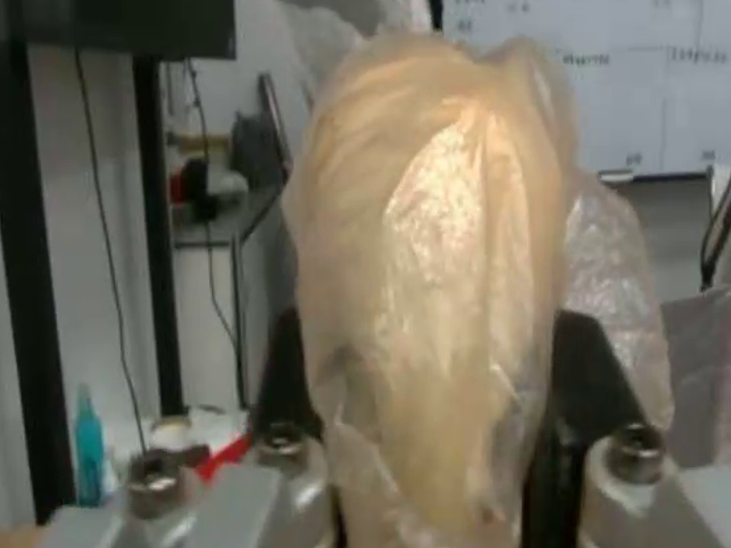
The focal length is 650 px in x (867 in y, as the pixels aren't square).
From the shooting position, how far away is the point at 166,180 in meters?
1.43

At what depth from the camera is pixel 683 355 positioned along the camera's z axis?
11.51 inches

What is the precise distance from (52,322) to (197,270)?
36.30 inches

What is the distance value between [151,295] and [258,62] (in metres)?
1.63

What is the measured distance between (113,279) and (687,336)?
113.6cm

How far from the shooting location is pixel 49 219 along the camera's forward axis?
1.04 metres

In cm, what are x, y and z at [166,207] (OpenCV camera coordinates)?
(-43.5, -10.8, 142.4)

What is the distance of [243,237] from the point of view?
6.513 feet

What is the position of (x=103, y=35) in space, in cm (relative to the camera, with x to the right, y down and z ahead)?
(-37.4, -25.6, 93.9)

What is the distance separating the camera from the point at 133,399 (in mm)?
1340

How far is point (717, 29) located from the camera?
274.6 centimetres

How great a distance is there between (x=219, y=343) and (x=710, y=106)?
7.405ft

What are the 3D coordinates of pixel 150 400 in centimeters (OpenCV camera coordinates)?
(-48.0, 21.3, 144.4)

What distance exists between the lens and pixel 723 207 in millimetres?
1910

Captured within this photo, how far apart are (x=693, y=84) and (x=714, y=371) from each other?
112.70 inches

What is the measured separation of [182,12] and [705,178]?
8.072 feet

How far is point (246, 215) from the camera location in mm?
2158

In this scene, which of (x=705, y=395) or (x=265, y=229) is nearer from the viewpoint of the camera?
(x=705, y=395)

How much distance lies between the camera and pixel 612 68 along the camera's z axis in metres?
2.75
